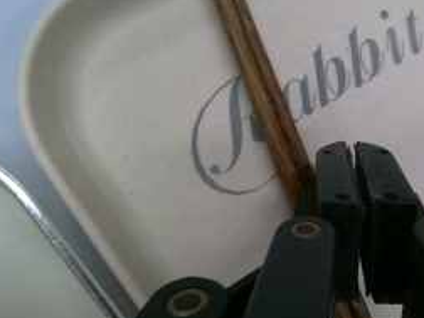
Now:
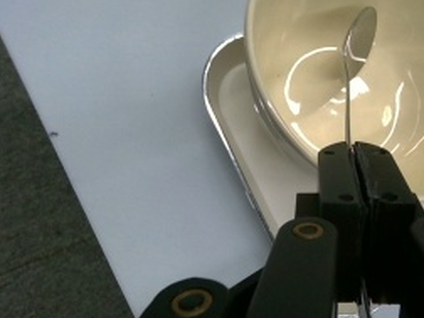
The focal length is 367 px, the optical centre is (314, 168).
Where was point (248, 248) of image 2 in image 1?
out of view
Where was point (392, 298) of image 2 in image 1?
on the gripper
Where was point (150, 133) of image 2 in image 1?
out of view
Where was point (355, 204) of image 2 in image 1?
on the gripper
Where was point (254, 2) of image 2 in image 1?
out of view
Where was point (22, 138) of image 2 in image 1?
out of view
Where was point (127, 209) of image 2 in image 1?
out of view
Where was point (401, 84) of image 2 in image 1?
out of view
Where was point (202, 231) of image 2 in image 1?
out of view
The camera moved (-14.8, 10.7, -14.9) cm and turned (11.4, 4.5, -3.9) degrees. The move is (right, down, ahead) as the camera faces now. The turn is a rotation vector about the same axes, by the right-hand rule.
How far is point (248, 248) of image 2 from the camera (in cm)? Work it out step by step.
Same point in image 1: out of view, so can't triangulate
Depth ≈ 18.3 cm
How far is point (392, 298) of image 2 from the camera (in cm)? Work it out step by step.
Same point in image 1: it moves with the camera, so can't triangulate
Depth ≈ 8.6 cm
